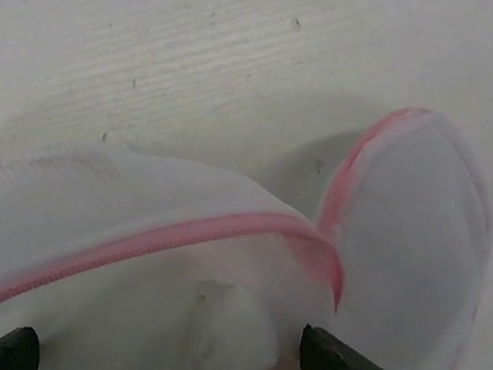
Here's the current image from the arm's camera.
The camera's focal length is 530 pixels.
### how far is the hand from the bag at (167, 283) at the finger tips
0.015m

